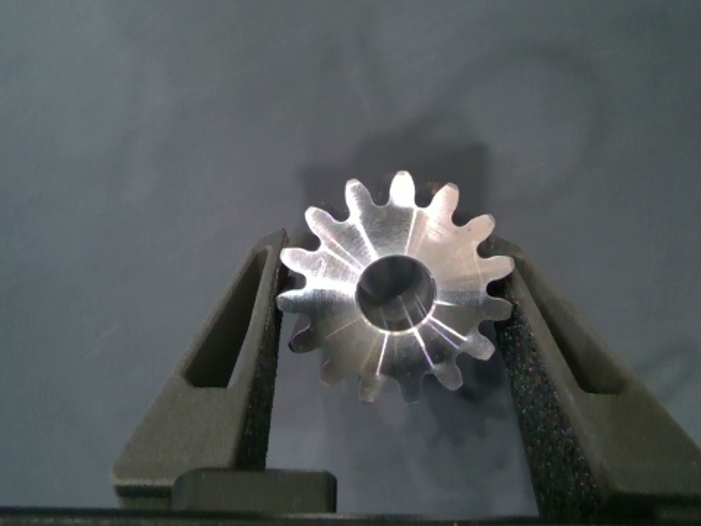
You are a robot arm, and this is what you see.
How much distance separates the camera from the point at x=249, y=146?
0.161 m.

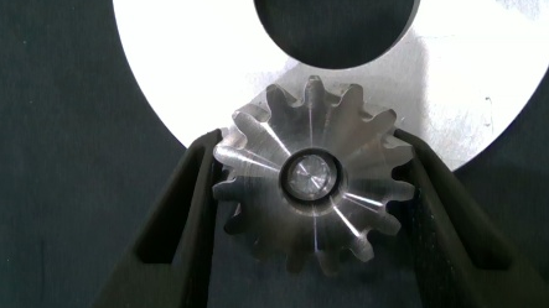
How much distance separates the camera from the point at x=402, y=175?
0.109 m.

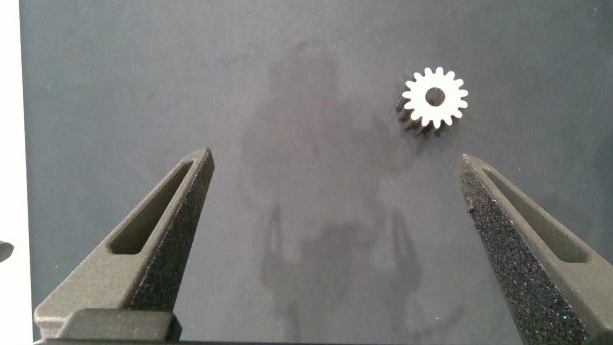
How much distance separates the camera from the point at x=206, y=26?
0.315 m.

